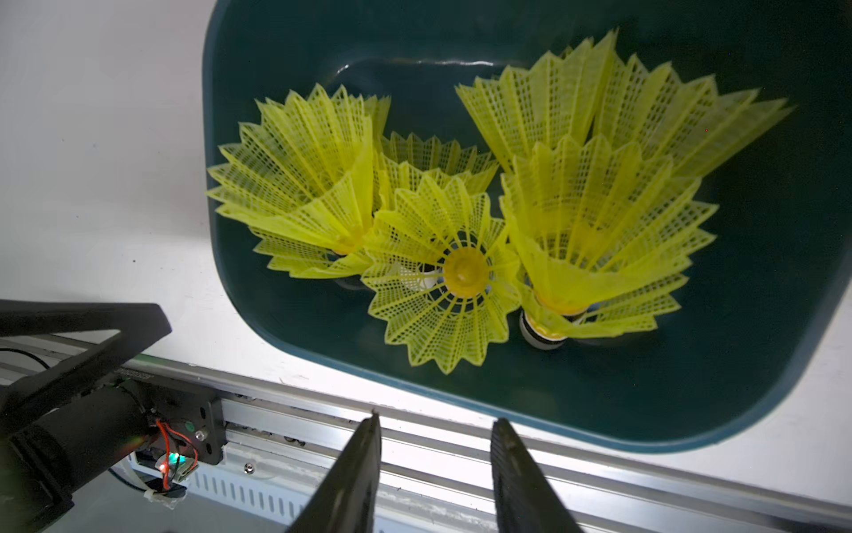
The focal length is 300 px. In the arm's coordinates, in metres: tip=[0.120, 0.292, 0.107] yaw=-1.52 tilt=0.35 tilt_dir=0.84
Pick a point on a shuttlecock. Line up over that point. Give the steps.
Shuttlecock: pixel (442, 272)
Going straight down, the gripper lands at: (452, 366)
Offset right in the picture ≈ -0.008 m
Offset up in the picture ≈ 0.036 m
Picture right, in the arm's axes = (cos(yaw), sin(yaw)) = (cos(-1.52), sin(-1.52)) = (0.051, -0.999)
Picture up, in the arm's axes = (-sin(yaw), cos(yaw)) = (0.999, 0.051)
Move = offset right × picture right + offset up × picture up = -0.008 × (0.051, -0.999) + 0.036 × (0.999, 0.051) = (0.036, 0.010) m
Goal = tip + move = (0.120, 0.292) + (0.036, 0.010) = (0.156, 0.302) m
Length of the move = √(0.036² + 0.010²) = 0.037 m
Lined up to begin with (within 0.02 m)? 0.037 ≥ 0.02, so no
